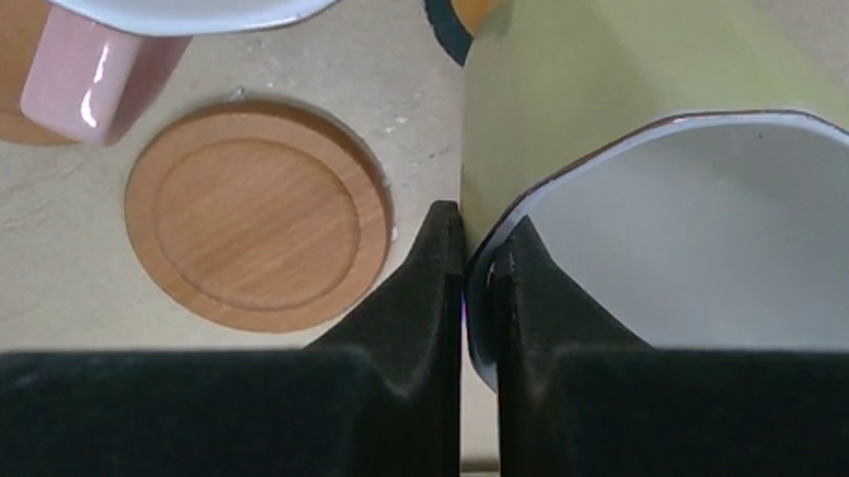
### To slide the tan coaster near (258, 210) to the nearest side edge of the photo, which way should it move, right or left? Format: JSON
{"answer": "left"}

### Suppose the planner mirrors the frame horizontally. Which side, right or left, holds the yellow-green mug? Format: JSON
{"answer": "left"}

